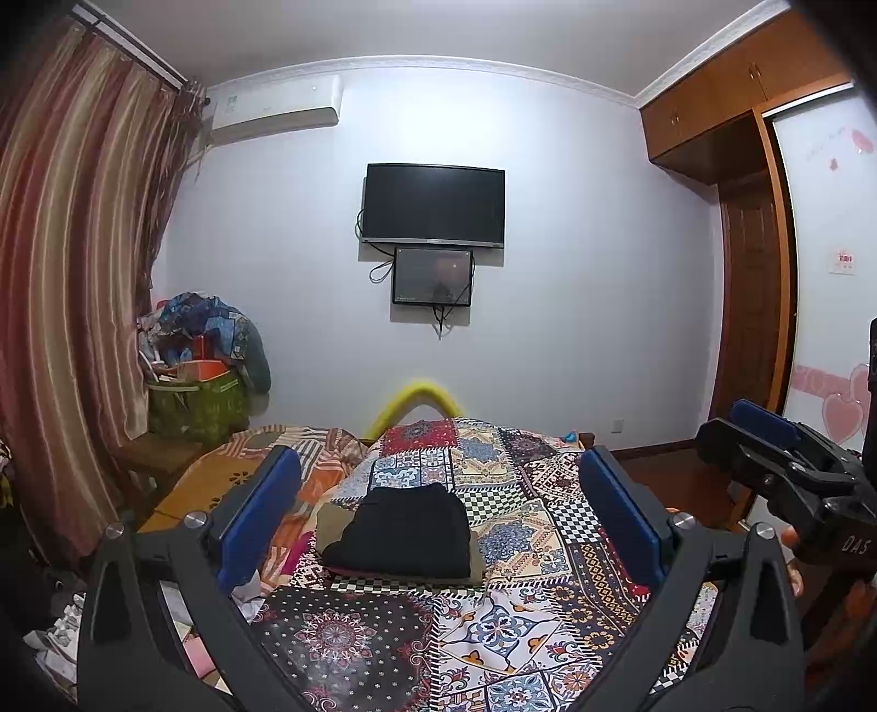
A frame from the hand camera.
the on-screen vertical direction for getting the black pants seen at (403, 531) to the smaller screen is up
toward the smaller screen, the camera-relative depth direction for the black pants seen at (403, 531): farther
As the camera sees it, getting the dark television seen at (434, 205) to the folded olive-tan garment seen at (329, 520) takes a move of 20.0 cm to the left, 109.3 cm down and 98.5 cm back.
